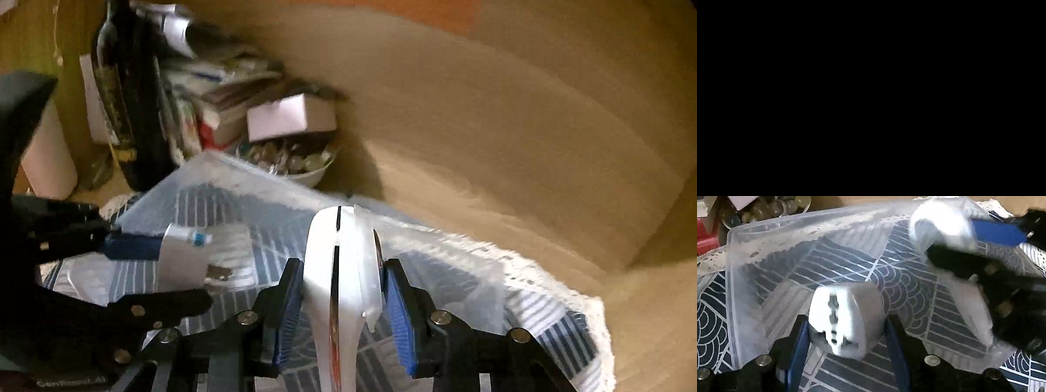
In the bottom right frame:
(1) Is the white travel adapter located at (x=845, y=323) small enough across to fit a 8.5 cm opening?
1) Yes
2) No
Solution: 1) Yes
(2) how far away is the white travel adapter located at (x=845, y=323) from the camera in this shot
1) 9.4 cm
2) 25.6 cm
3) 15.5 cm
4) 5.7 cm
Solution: 1) 9.4 cm
